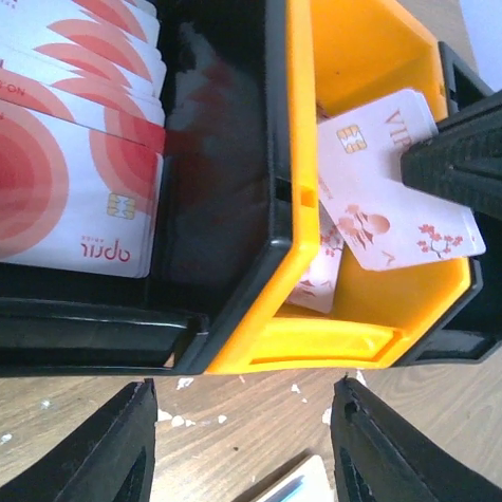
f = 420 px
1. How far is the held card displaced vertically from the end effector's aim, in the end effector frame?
Up: 0.016 m
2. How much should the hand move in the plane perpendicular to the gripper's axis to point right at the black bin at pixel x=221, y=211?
Left: 0.007 m / up: 0.026 m
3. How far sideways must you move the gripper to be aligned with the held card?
Right: 0.061 m
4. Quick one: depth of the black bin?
0.139 m
